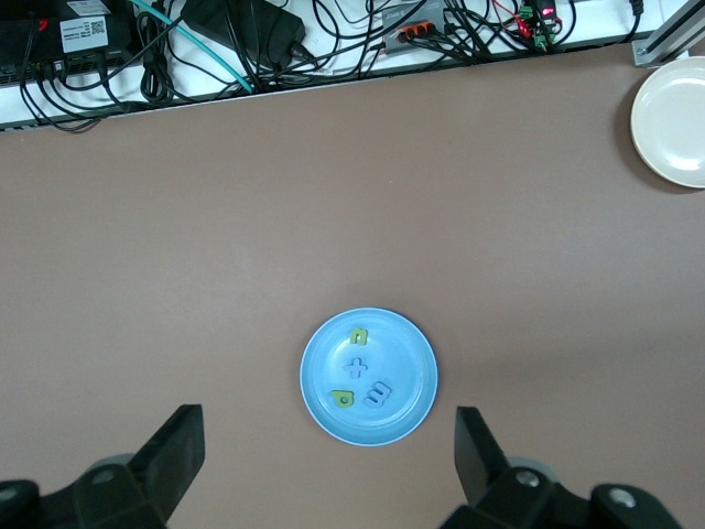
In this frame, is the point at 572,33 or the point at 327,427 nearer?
the point at 327,427

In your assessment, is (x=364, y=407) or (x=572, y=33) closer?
(x=364, y=407)

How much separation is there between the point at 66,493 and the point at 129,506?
0.089 feet

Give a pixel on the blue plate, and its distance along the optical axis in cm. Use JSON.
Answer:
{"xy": [410, 401], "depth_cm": 63.1}

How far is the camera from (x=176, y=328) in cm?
65.9

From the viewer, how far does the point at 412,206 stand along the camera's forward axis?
25.95 inches

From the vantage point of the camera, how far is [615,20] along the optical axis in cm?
67.4

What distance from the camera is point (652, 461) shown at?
0.617 m

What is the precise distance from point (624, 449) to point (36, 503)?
2.395 feet

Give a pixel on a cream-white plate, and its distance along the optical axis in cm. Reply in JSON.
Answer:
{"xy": [673, 104], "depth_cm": 65.2}

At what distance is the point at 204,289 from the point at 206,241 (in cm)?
7.4

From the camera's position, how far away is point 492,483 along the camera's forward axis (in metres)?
0.109

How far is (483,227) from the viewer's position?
2.141ft

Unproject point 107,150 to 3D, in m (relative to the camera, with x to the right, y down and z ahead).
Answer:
(-0.402, -0.192, 0.685)

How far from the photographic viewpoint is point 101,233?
2.213 feet

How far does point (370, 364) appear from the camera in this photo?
0.638 m

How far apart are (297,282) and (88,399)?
0.372 metres

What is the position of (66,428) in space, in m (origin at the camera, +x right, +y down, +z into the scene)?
(-0.447, 0.246, 0.654)

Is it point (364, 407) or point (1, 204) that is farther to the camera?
point (1, 204)
